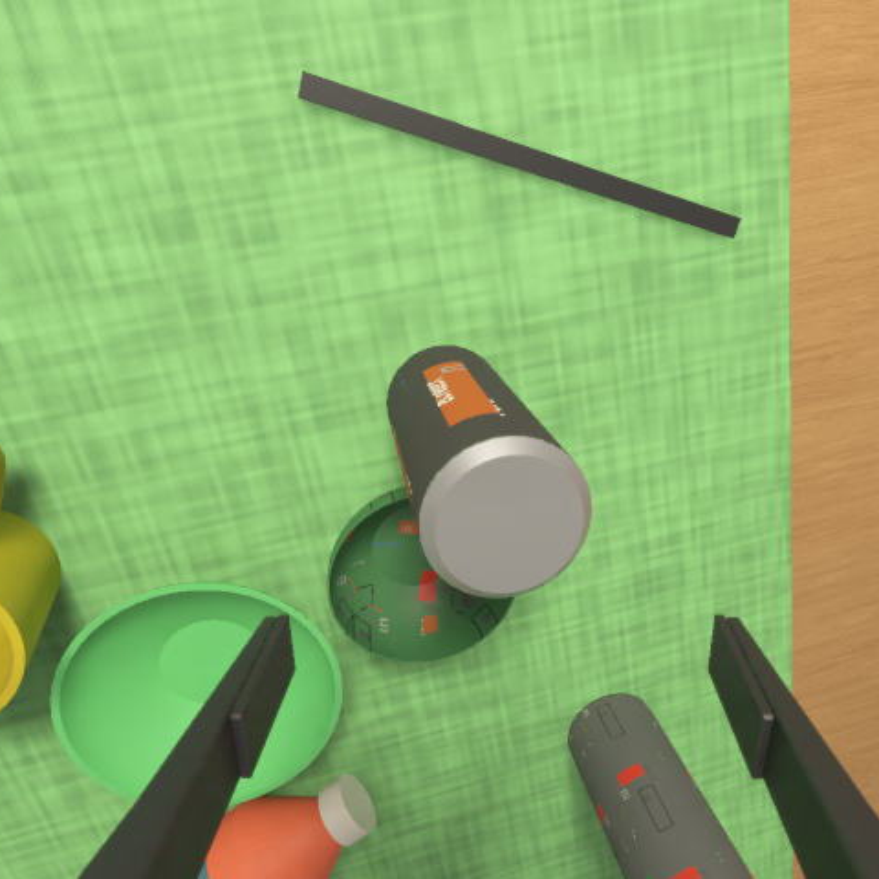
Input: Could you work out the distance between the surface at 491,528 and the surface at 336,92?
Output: about 19 centimetres
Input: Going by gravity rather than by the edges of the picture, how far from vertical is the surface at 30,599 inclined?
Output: about 7 deg
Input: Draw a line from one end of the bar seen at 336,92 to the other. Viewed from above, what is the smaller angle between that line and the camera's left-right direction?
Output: about 15 deg
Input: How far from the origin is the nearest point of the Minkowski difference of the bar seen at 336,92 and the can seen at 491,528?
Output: about 8 centimetres
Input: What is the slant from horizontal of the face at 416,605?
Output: about 40 deg
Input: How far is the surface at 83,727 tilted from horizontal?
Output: about 52 deg
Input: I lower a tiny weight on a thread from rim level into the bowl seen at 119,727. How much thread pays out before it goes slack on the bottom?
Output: about 3 centimetres
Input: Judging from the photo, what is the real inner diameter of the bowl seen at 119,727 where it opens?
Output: about 12 centimetres
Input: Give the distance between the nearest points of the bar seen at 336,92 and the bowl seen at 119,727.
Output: about 20 centimetres
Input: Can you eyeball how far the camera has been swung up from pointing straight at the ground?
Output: about 21 deg
